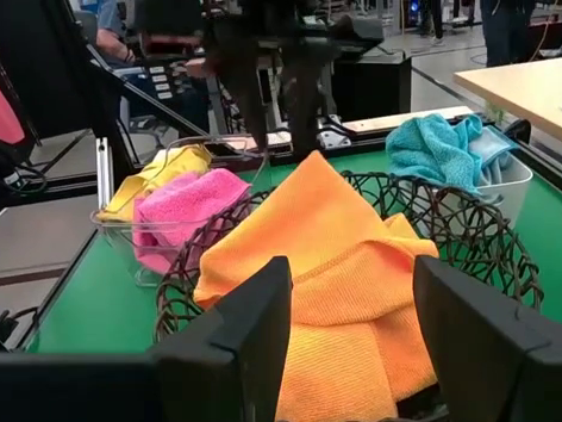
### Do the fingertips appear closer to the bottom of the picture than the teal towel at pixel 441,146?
Yes.

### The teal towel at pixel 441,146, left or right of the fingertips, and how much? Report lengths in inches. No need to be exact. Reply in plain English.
Estimate: 6 inches to the right.

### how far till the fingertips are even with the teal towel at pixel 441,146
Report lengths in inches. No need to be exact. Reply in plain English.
It's 15 inches.

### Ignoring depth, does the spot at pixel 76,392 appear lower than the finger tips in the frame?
Yes.

